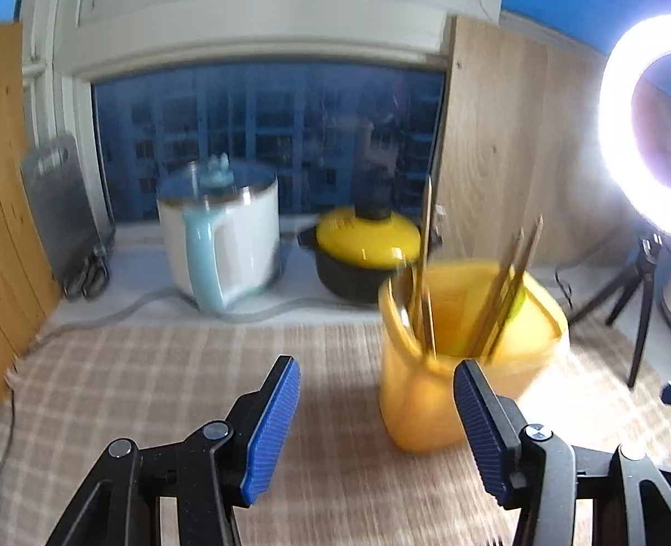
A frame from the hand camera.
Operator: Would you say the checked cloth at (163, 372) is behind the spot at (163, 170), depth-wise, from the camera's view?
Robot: Nope
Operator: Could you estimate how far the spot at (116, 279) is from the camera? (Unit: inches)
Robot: 18.8
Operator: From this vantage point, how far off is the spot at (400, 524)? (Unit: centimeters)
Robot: 21.9
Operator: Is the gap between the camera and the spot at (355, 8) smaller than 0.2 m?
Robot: Nope
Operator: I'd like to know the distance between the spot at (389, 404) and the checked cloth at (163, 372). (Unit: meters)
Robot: 0.250
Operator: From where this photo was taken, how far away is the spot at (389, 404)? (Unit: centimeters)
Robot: 27.6
